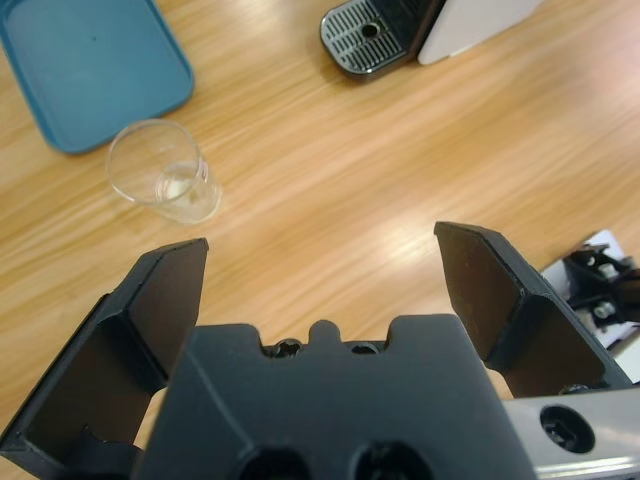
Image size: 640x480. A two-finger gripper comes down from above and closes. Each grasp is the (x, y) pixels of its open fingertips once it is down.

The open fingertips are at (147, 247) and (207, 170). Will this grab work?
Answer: No

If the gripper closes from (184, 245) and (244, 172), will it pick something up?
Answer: No

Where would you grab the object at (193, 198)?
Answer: [[126, 205], [194, 130]]

